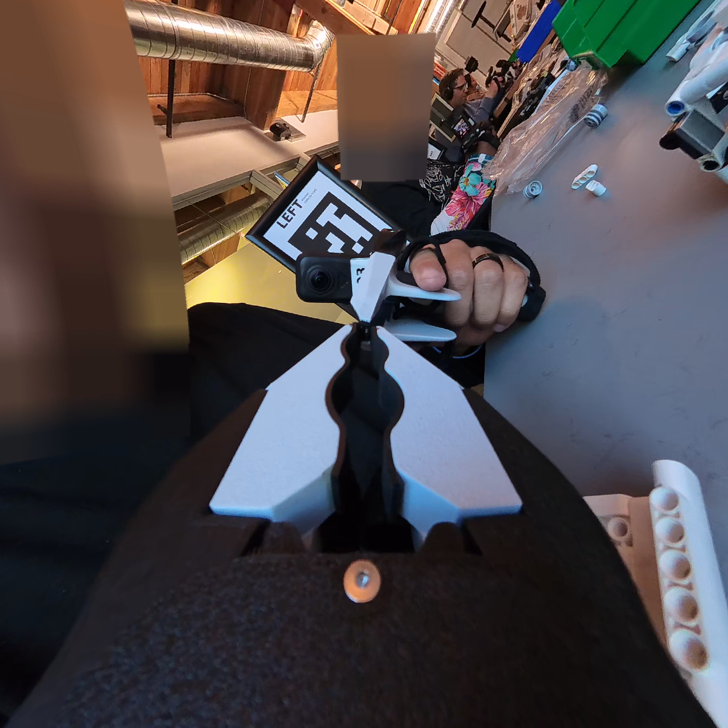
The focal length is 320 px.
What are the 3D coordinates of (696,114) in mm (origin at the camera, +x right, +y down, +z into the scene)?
(125, -94, 116)

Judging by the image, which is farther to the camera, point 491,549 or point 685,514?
point 685,514

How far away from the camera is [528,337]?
238mm

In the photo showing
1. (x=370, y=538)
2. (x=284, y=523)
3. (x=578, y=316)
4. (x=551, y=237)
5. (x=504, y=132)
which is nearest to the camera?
(x=284, y=523)

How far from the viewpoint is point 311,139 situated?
4.322m

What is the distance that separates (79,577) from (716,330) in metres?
0.388

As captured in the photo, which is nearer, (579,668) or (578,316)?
(579,668)

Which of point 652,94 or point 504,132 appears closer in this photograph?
point 652,94

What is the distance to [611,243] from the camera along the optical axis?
211 mm

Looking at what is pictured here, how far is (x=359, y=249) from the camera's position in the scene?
69.4cm

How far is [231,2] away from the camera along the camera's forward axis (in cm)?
307.3

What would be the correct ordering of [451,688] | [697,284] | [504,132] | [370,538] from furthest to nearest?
[504,132] → [370,538] → [697,284] → [451,688]

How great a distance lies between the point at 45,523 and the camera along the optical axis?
242mm

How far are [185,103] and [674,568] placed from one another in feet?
14.537

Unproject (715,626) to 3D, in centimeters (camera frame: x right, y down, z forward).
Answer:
(7.5, 5.6, 6.7)

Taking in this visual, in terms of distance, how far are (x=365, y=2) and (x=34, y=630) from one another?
22.819 ft

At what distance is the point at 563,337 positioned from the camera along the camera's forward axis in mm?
201

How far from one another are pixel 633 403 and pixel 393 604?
5.63 inches

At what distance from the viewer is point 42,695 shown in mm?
43

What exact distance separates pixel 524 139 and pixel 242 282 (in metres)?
3.303

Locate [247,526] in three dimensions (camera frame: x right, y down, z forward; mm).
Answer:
(-22, 31, 62)

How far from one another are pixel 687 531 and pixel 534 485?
0.153 feet

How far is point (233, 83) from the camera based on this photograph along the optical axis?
3.548 m
